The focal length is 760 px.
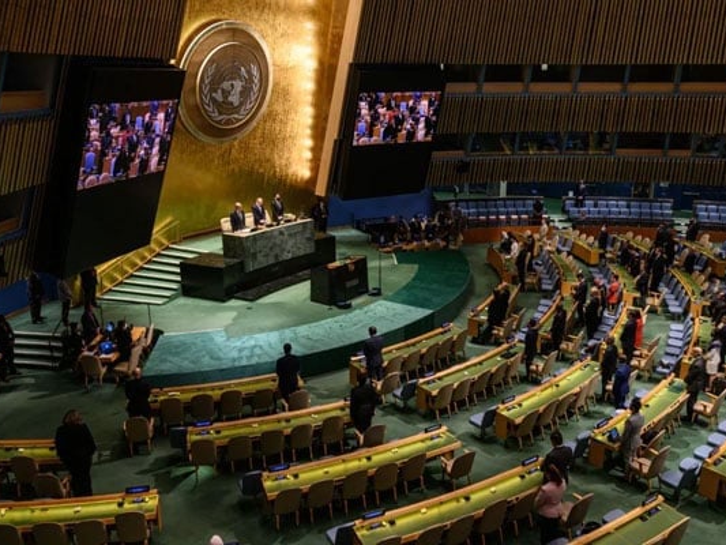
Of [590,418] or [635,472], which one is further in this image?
[590,418]

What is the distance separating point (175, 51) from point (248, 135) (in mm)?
6864

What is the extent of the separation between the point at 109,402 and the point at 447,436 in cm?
614

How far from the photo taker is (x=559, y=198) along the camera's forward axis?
33039 mm

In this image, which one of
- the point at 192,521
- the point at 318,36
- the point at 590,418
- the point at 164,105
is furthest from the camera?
the point at 318,36

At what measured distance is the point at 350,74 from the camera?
21.5m

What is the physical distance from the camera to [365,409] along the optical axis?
1097cm

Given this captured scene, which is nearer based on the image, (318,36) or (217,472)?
(217,472)

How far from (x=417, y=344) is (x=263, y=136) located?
9.83 m

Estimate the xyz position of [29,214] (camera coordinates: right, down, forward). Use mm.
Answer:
(-5988, -1040, 13899)

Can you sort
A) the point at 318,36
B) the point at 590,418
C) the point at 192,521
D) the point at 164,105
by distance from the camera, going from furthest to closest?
the point at 318,36 → the point at 164,105 → the point at 590,418 → the point at 192,521

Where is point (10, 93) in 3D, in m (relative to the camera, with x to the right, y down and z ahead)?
(-5.67, -2.88, 12.46)

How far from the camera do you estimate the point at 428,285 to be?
1935 cm

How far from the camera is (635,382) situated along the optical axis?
14.4 m

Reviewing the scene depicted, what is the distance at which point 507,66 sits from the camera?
83.4 ft

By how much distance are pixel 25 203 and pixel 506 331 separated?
9776mm

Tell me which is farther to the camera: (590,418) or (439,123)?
(439,123)

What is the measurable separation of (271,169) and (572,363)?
36.8 ft

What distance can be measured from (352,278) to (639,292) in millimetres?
7182

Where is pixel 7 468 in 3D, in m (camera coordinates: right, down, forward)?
(-4.74, 2.61, 10.34)

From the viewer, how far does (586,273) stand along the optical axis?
21.9 metres

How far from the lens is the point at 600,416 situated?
12.9 metres

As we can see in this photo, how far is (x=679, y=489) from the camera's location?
10063mm
